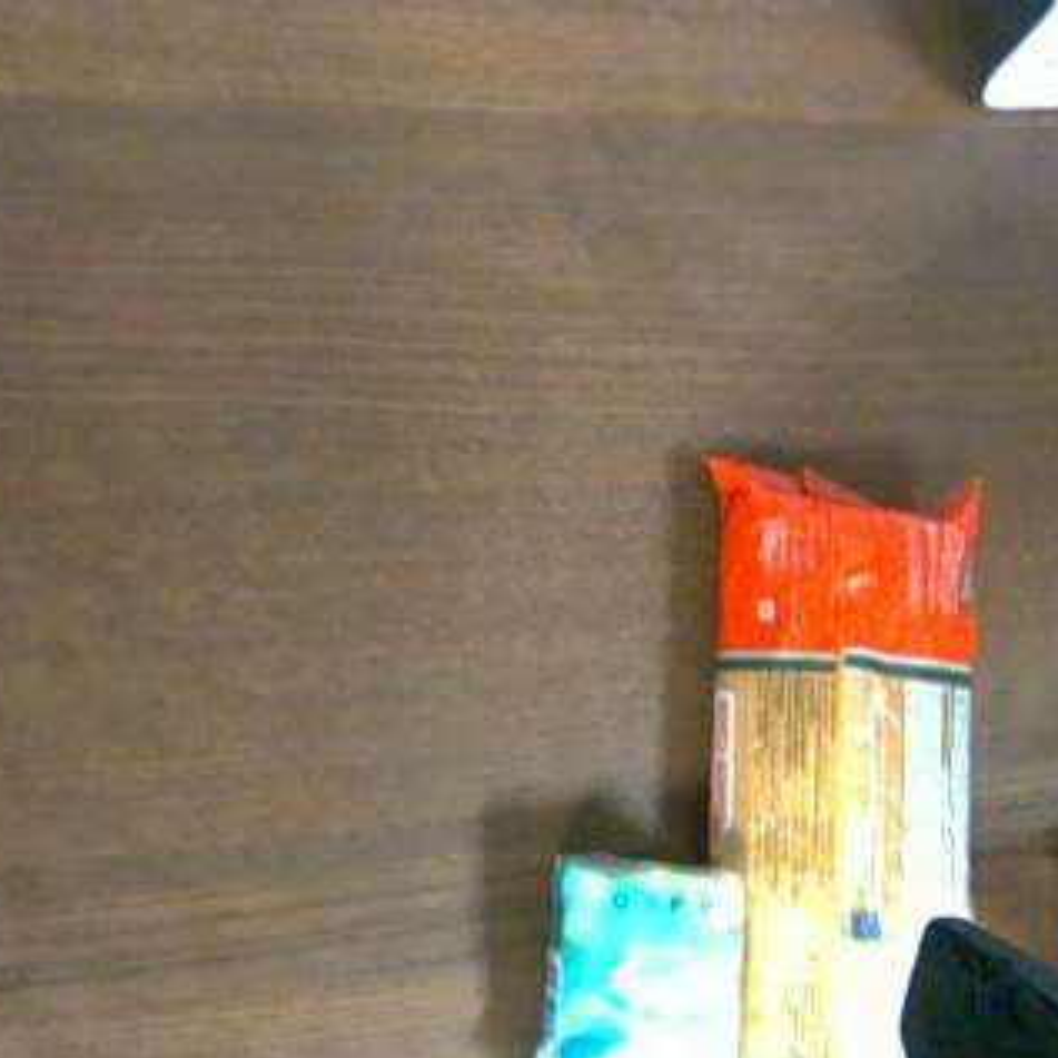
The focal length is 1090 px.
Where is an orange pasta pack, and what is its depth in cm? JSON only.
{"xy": [849, 615], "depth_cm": 33.1}
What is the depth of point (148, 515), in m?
0.332
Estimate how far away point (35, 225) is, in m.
0.335
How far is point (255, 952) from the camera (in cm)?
32.3
